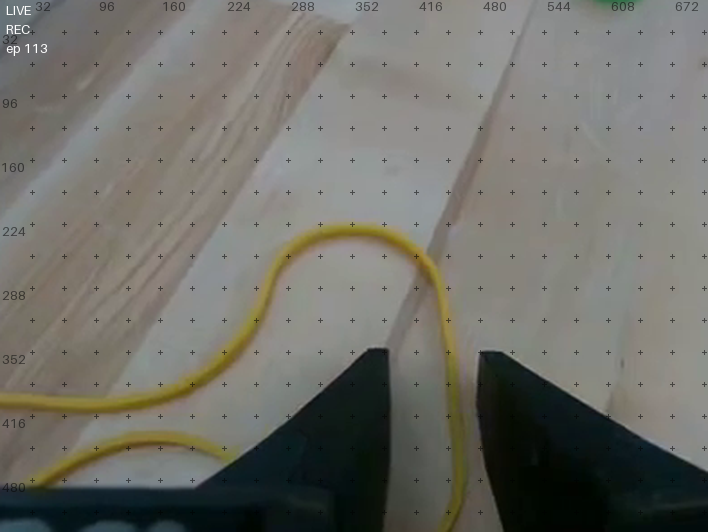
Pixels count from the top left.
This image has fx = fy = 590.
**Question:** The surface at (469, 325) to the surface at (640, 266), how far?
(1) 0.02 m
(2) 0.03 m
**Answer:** 2

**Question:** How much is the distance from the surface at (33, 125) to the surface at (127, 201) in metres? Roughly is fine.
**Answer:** 0.03 m

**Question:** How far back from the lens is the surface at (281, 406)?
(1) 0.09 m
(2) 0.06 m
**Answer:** 1

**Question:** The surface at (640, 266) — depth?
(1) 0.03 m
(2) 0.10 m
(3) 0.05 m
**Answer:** 2

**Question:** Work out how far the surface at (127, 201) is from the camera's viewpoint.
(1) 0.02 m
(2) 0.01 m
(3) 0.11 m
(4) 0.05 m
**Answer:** 3

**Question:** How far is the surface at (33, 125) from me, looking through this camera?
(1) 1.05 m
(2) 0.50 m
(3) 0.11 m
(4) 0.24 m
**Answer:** 3

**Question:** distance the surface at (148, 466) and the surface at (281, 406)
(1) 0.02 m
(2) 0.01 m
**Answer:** 1

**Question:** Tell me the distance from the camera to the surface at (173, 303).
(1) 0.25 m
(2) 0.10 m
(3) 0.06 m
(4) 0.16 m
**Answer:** 2

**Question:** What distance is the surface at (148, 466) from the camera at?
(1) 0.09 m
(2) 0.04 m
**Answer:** 1

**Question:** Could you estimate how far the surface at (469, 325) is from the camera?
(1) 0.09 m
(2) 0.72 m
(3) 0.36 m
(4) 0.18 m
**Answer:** 1

